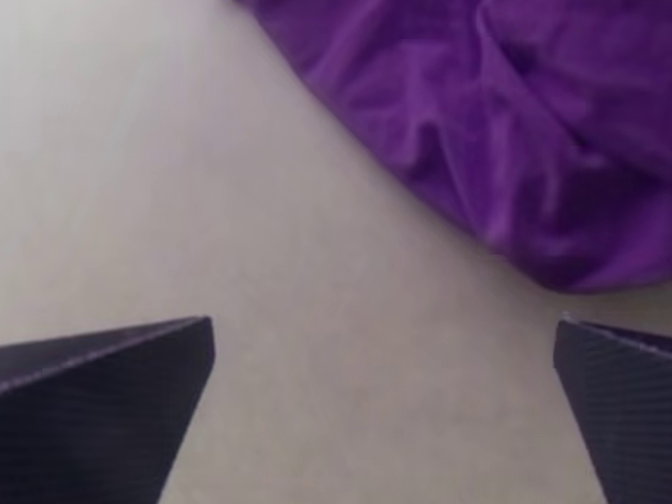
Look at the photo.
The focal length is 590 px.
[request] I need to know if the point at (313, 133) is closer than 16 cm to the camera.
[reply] no
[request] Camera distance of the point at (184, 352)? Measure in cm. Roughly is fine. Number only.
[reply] 10
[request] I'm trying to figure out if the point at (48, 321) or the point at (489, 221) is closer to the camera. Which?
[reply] point at (489, 221)
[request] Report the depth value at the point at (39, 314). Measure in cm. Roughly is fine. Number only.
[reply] 22
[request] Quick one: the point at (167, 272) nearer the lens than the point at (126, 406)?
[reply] no
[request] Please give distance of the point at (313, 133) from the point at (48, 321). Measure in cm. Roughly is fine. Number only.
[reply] 13
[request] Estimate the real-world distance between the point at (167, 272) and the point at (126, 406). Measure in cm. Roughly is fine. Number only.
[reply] 14
